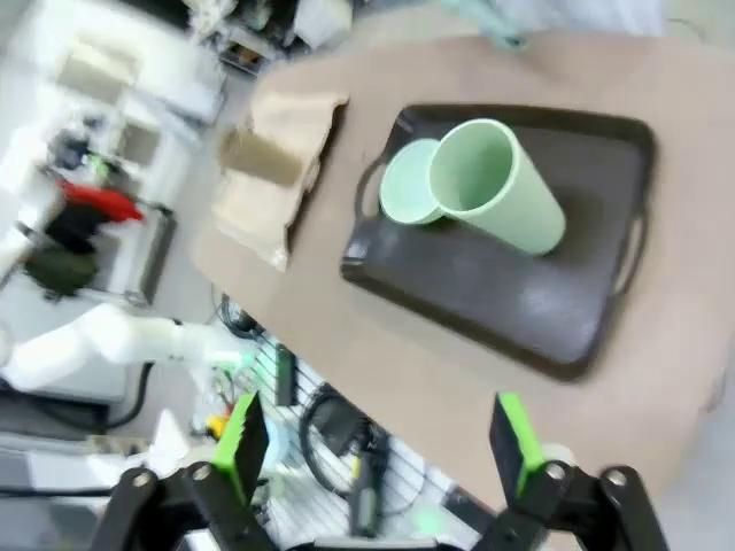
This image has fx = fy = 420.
d(point [625, 30], point [567, 494]) (inches): 22.0
d(point [425, 533], point [52, 289]) (inches): 172.1
farther one between point [52, 289] and point [425, 533]: point [52, 289]
distance from camera to point [217, 222] (inches): 40.2
point [625, 30] camera range (inches): 15.4
Euclidean point [157, 234]–point [585, 229] (inches): 170.0
depth to point [585, 229] (inches): 16.1
